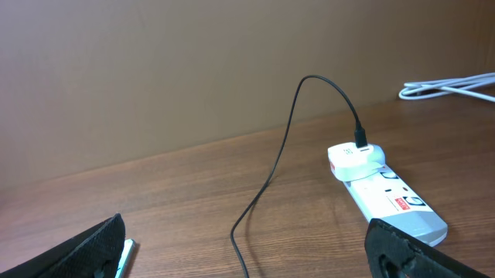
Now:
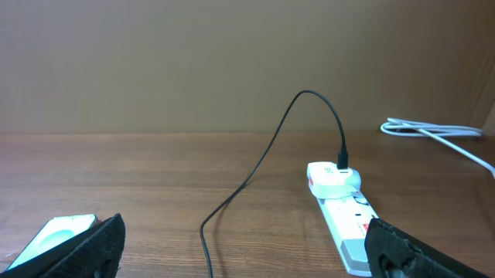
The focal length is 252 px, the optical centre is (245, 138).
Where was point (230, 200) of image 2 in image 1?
[256, 201]
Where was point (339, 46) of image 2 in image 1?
[335, 23]
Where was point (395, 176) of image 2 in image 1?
[424, 142]
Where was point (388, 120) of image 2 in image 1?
[405, 85]
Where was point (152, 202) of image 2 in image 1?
[183, 217]
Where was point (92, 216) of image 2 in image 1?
[130, 241]
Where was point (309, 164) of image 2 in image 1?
[329, 149]
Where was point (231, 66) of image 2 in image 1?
[232, 70]
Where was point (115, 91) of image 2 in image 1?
[130, 119]
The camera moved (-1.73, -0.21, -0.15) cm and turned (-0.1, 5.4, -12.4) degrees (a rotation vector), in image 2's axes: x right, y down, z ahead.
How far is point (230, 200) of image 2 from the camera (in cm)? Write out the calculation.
Same point in image 1: (256, 201)
Lens distortion: small
Without the rotation = (256, 201) rotated by (0.1, -5.4, 12.4) degrees = (219, 199)
Disparity in x = 219 - 230 = -11 px
Pixels from centre = 219 - 245 = -26 px
Depth = (focal length * move right - pixels from centre * move ahead) / disparity = (252 * (-1.73) - (-26) * (-0.15)) / (-11) = (-435.96 - 3.9) / (-11) = -439.86 / (-11) = 40.0 cm
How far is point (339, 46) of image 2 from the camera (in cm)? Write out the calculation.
Same point in image 1: (335, 23)
Lens distortion: small
Without the rotation = (335, 23) rotated by (0.1, -5.4, 12.4) degrees = (331, 45)
Disparity in x = 331 - 339 = -8 px, too small to triangulate
Depth by eye ~ 54.2 cm
